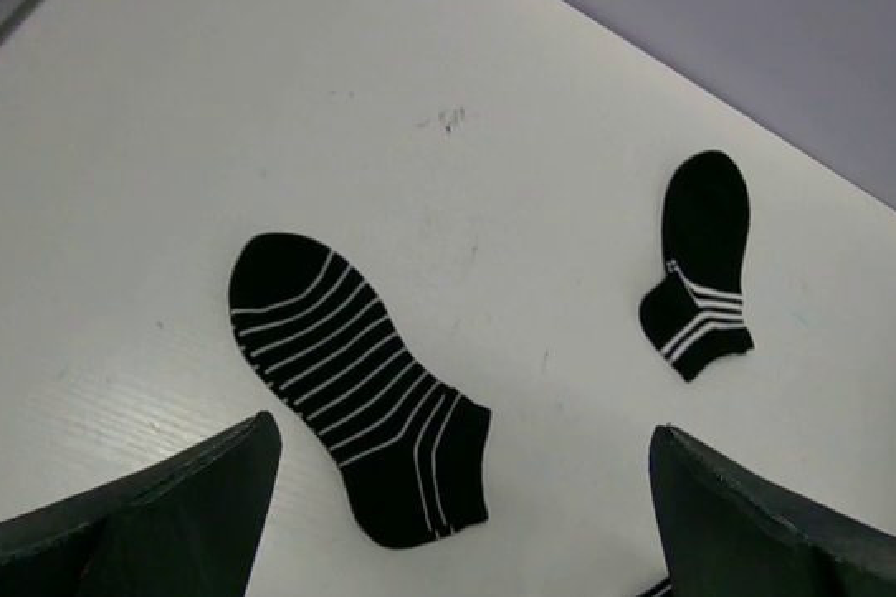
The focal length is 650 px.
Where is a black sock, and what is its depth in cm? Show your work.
Location: (404, 437)
Edge pixels: (265, 235), (465, 527)
Size in pixels = √((465 - 265)² + (527 - 235)²) = 354 px
True size ≈ 20.7 cm
Depth = focal length · true size / size in pixels = 650 · 20.7 / 354 = 38.0 cm
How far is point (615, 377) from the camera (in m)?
0.450
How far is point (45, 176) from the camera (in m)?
0.355
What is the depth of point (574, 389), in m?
0.435
